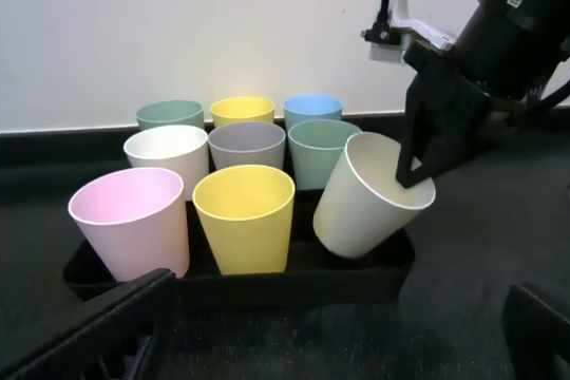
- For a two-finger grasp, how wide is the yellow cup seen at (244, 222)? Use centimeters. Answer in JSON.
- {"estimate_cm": 6.4}
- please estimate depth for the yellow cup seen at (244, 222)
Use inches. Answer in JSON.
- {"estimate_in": 9.0}
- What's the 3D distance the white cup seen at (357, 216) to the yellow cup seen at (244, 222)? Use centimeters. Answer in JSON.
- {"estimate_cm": 7.9}
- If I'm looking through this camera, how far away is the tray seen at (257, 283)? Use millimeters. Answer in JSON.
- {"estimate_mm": 258}
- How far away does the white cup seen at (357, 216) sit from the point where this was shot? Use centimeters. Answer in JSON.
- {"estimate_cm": 24.5}
